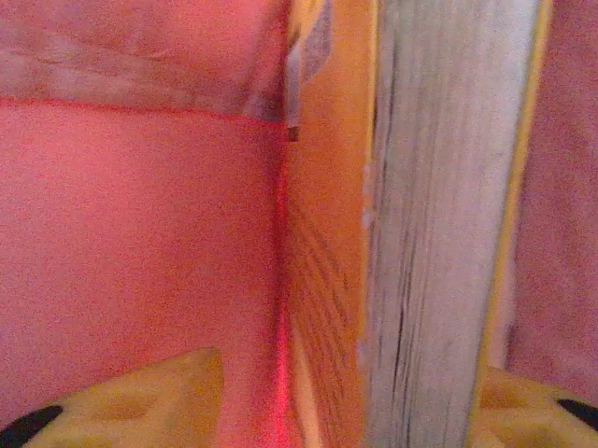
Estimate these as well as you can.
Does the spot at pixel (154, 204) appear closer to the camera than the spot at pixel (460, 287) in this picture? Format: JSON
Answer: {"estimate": false}
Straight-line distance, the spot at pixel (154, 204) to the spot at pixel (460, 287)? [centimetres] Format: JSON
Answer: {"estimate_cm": 8.2}
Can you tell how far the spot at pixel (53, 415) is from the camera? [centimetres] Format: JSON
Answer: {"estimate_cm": 6.1}
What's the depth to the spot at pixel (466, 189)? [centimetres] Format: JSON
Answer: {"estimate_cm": 4.8}
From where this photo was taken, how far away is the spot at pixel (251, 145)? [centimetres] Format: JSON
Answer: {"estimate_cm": 12.5}
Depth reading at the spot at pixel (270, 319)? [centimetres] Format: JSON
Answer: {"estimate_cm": 13.5}
